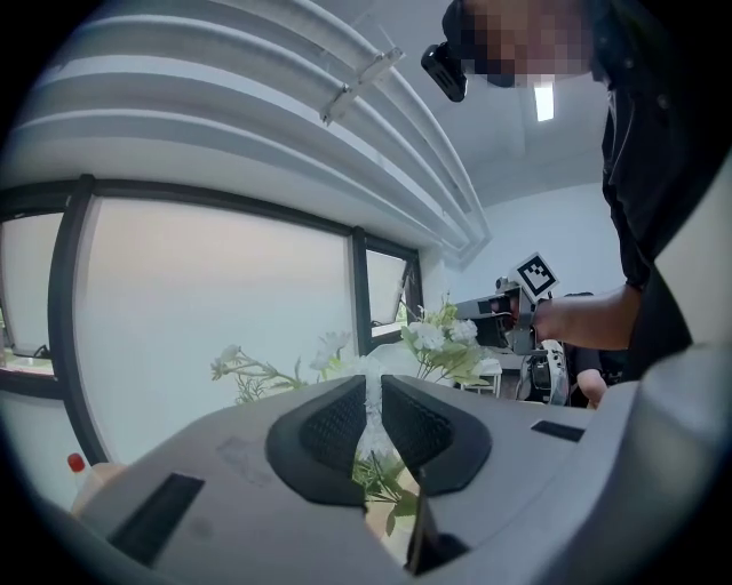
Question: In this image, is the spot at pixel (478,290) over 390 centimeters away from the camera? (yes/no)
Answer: No

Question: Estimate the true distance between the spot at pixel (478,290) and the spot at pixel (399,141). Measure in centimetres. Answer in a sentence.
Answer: The spot at pixel (478,290) and the spot at pixel (399,141) sit about 205.9 centimeters from each other.

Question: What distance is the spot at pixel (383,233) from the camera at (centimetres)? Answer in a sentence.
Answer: In camera coordinates, the spot at pixel (383,233) has a depth of 131.1 centimeters.

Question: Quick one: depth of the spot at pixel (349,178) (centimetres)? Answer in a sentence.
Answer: The distance between the lens and the spot at pixel (349,178) is 85.2 centimeters.

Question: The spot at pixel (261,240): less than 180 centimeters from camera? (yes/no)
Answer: Yes

